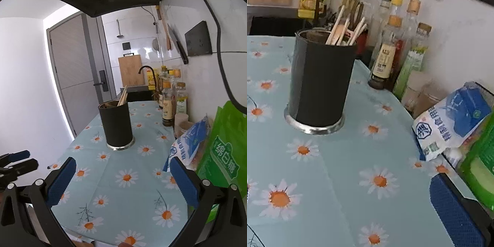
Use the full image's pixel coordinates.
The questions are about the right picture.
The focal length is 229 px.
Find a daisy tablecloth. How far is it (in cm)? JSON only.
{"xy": [324, 198], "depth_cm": 30.1}
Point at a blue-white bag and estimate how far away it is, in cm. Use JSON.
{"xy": [450, 121], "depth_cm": 41.6}
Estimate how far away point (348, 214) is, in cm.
28.5
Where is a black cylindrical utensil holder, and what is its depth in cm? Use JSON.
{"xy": [319, 84], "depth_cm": 36.6}
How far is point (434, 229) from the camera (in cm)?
28.0
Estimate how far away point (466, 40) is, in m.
0.43
